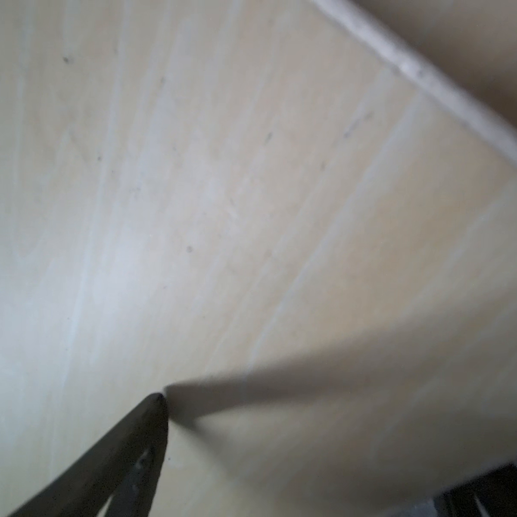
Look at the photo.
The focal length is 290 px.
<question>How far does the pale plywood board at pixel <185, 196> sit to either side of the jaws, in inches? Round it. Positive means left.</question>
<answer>+1</answer>
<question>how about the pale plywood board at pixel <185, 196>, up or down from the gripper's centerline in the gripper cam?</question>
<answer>up</answer>
